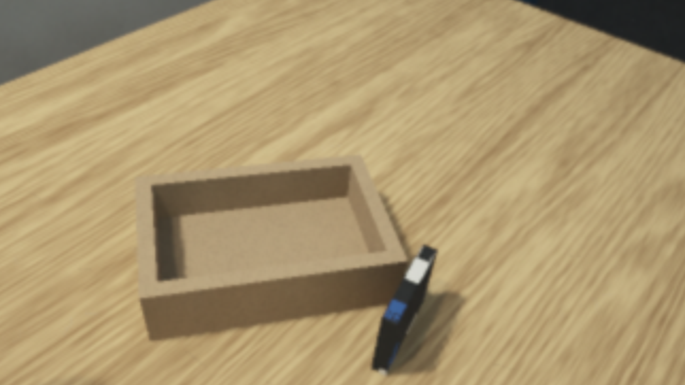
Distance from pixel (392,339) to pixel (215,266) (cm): 11
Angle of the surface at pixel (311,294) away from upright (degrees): 0
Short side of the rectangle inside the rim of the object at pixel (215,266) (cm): 7
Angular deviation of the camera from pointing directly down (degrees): 49
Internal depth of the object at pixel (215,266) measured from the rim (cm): 3
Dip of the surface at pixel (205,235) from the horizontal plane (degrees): 0
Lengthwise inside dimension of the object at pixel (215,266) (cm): 12
